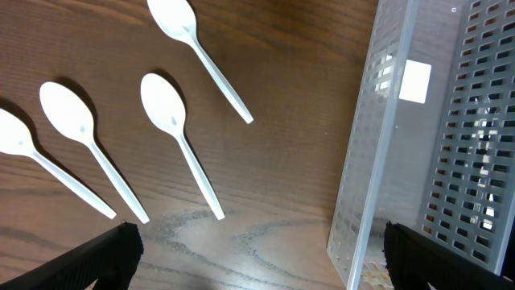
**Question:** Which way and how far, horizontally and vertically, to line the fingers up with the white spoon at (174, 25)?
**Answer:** Left 3.4 inches / up 2.6 inches.

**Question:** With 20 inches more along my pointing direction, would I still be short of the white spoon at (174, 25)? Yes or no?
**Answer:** No.

